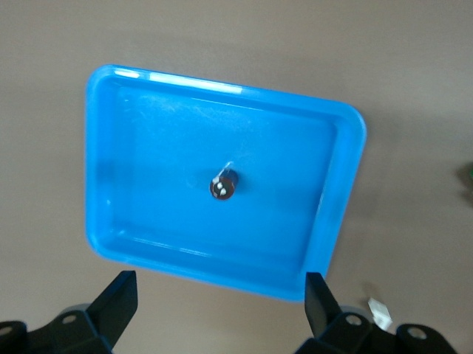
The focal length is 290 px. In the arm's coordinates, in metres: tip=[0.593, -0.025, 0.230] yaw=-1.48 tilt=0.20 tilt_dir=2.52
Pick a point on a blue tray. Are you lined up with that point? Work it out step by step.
Blue tray: pixel (163, 132)
Spot straight below the gripper: (253, 186)
Gap right in the picture ≈ -0.116 m
Gap up in the picture ≈ 0.073 m
Picture right, in the arm's axes = (cos(yaw), sin(yaw)) = (cos(-1.48), sin(-1.48)) = (0.091, -0.996)
Picture up, in the arm's axes = (-sin(yaw), cos(yaw)) = (0.996, 0.091)
Move = gap right · picture right + gap up · picture up = -0.116 · (0.091, -0.996) + 0.073 · (0.996, 0.091) = (0.062, 0.122) m
New position = tip + move = (0.593, -0.025) + (0.062, 0.122) = (0.655, 0.097) m
Length of the move = √(0.062² + 0.122²) = 0.137 m
Lined up (within 0.02 m)? 0.137 ≥ 0.02, so no
